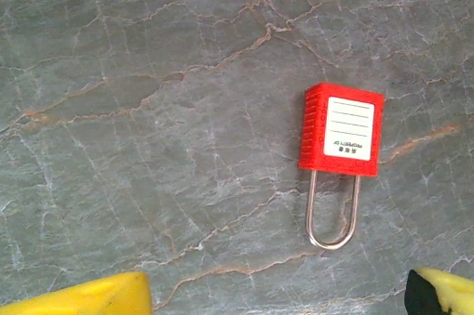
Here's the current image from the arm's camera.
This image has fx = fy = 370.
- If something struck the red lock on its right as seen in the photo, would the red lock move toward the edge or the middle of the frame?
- The middle
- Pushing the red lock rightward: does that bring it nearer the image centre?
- No
